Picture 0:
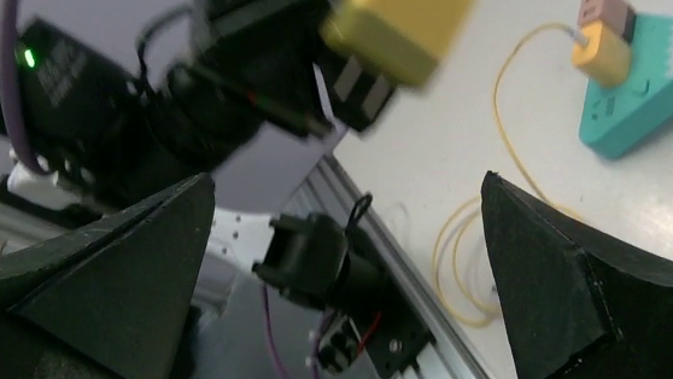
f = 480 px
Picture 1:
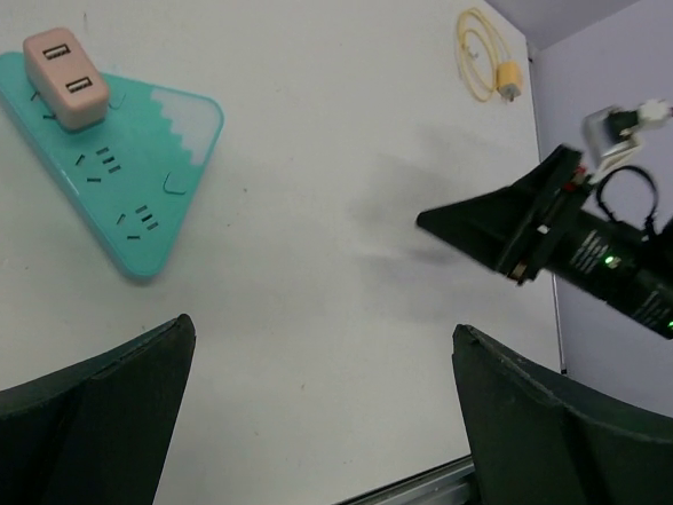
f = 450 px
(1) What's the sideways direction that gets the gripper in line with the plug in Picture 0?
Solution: Right.
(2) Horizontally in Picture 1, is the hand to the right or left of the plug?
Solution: Right.
